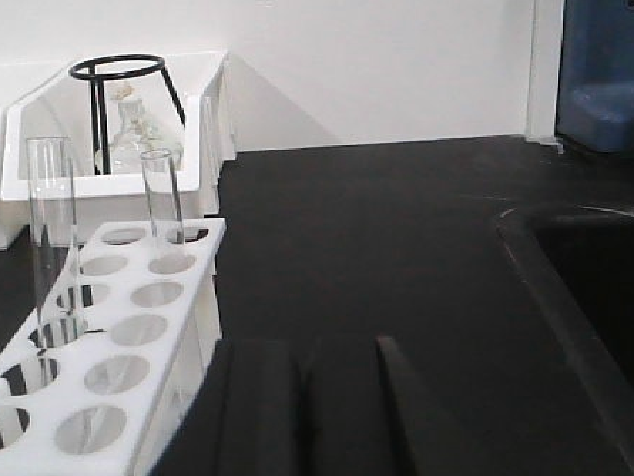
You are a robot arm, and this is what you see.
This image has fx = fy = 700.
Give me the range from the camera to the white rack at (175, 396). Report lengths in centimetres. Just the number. 27.7
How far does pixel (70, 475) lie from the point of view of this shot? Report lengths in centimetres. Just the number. 22.2
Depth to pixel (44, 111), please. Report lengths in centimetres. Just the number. 60.9
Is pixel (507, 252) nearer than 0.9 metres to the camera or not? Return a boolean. true
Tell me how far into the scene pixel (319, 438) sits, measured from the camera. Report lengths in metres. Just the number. 0.089
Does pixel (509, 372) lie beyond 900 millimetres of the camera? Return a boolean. false
